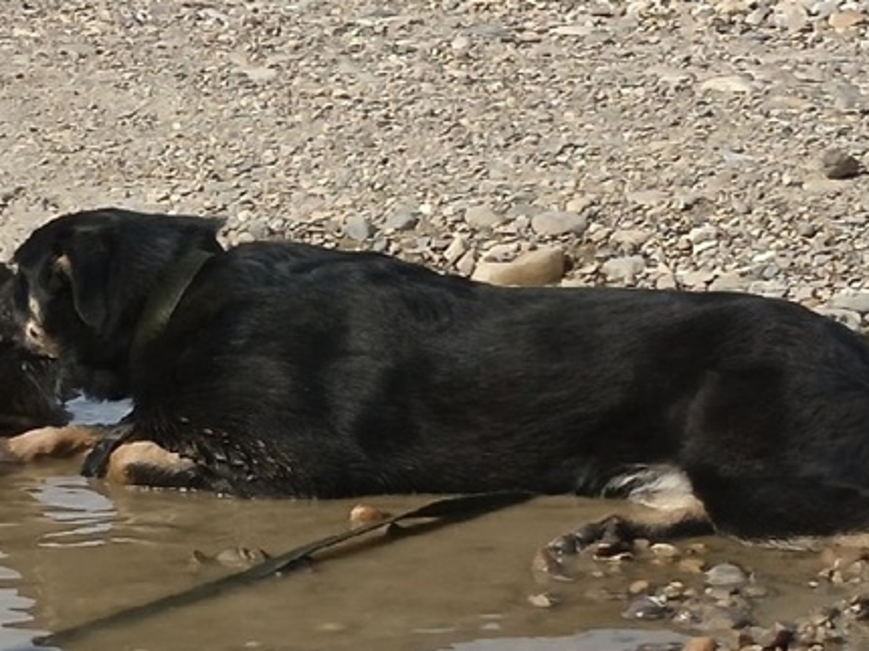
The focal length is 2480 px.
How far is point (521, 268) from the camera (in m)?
7.172
